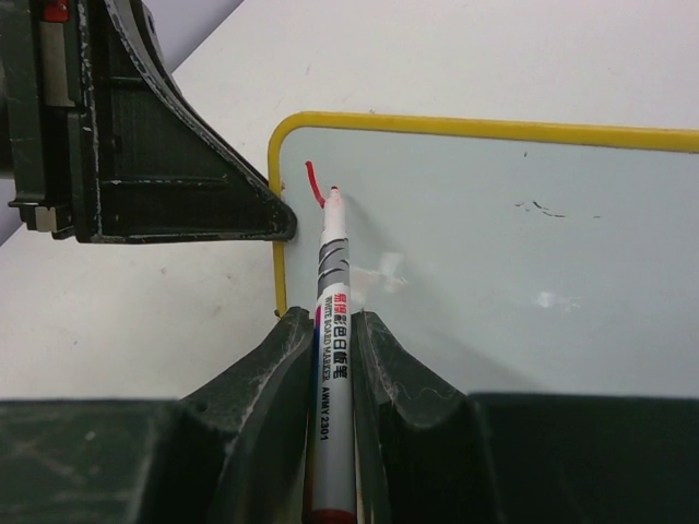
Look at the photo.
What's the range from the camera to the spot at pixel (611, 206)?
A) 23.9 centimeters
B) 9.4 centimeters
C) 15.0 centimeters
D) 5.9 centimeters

C

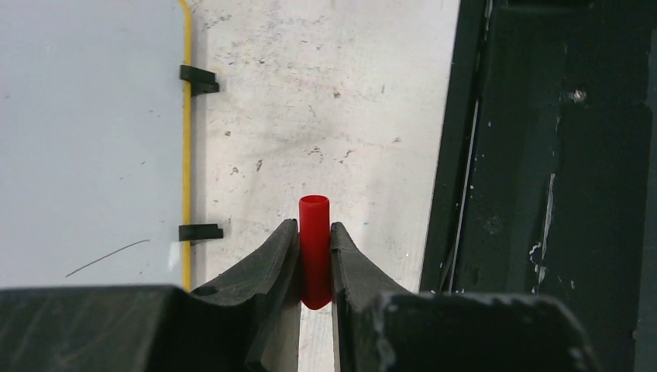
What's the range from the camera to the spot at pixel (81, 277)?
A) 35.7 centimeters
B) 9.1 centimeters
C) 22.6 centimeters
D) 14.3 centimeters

C

